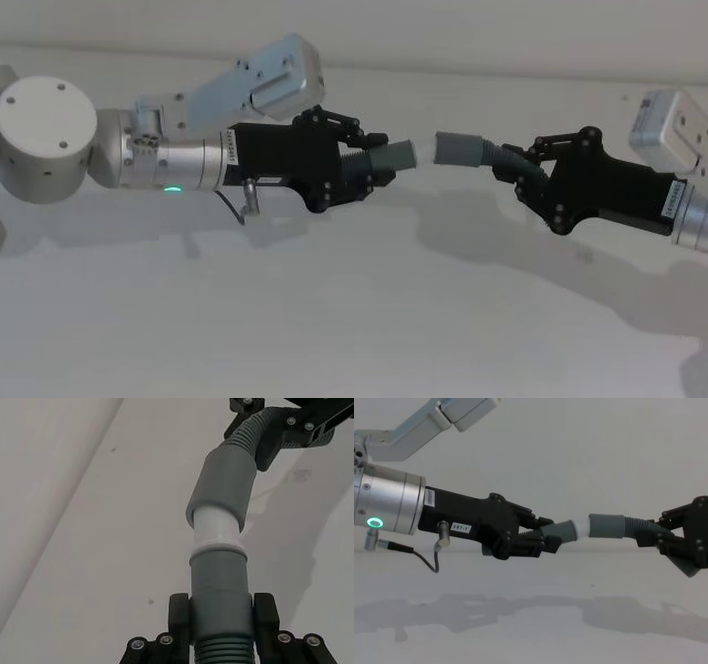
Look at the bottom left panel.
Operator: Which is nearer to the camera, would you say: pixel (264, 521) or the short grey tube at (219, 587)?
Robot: Checking pixel (264, 521) against the short grey tube at (219, 587), the one with less depth is the short grey tube at (219, 587).
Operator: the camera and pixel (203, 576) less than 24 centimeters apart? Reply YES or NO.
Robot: YES
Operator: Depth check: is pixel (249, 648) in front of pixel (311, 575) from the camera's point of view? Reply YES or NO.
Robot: YES
